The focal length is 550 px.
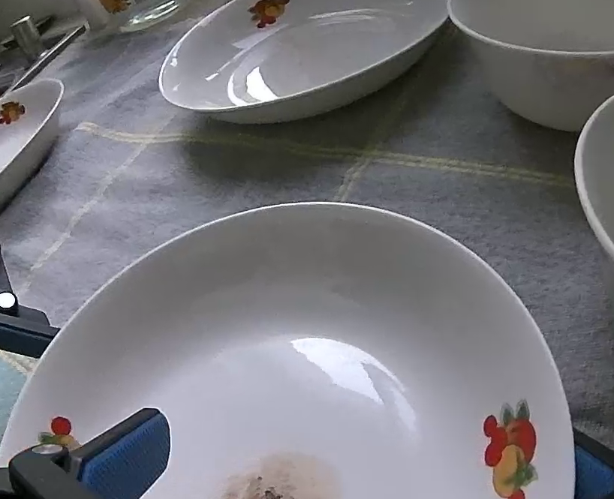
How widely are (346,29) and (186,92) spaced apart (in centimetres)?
10.9

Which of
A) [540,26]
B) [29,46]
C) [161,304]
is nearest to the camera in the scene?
[161,304]

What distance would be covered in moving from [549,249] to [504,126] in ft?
0.249

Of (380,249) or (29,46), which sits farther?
(29,46)

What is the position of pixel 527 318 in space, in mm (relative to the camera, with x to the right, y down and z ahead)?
(53, 16, 127)

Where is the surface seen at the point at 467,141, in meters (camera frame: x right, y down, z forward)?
(0.070, -0.049, 0.239)

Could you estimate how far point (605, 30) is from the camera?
231 millimetres

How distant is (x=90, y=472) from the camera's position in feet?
0.312

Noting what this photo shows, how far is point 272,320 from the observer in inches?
7.26

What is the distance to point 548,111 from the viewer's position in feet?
0.676

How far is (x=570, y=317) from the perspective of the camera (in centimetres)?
16.7

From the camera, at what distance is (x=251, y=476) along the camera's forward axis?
153 millimetres

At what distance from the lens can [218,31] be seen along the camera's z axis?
363 mm

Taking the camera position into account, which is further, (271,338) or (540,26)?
(540,26)

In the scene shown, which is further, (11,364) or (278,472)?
(11,364)

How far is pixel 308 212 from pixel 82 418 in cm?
10.0

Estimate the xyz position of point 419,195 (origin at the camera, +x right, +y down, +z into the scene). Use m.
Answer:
(0.046, -0.022, 0.227)

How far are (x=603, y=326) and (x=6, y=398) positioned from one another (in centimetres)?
25.2

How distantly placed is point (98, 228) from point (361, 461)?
0.683ft

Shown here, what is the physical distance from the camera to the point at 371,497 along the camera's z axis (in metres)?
0.138

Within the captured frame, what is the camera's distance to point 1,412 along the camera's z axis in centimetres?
22.6

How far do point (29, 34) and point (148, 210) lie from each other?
1.507 ft

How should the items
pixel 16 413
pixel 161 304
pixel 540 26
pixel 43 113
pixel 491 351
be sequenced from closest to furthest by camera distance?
pixel 491 351 < pixel 16 413 < pixel 161 304 < pixel 540 26 < pixel 43 113
